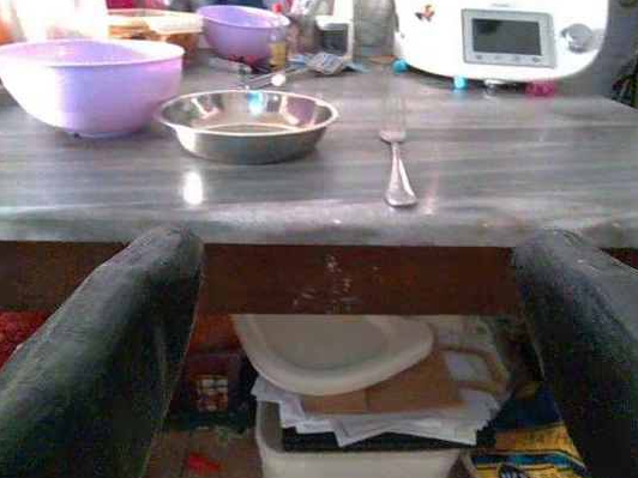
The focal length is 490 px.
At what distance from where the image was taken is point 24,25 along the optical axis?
0.508m

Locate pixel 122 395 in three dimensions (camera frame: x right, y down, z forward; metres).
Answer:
(-0.026, 0.021, 0.066)

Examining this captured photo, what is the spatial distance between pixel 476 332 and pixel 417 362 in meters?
0.148

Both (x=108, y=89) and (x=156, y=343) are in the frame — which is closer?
(x=156, y=343)

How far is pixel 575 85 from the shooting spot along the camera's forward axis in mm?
640

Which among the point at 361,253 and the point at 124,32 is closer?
the point at 361,253

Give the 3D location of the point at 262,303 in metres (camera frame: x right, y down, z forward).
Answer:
(-0.038, 0.043, 0.324)

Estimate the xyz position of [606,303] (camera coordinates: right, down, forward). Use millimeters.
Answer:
(41, 9, 69)

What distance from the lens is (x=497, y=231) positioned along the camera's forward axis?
0.955 ft

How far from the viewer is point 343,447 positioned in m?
0.732

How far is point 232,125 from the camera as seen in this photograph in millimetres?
405

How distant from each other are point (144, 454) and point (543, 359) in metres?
0.070

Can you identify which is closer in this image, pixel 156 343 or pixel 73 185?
pixel 156 343

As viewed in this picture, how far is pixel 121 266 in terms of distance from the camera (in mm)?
76

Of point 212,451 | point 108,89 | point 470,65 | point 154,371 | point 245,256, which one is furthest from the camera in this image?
point 212,451

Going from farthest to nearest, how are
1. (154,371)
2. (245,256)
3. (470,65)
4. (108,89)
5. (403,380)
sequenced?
1. (403,380)
2. (470,65)
3. (108,89)
4. (245,256)
5. (154,371)

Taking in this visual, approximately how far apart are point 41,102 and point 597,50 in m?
0.660

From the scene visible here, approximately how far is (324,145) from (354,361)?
476 millimetres

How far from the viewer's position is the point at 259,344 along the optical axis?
80.5 cm

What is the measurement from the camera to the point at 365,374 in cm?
76.5

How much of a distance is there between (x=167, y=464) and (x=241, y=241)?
0.818m

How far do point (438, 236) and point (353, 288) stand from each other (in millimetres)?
65

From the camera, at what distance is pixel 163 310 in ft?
0.256
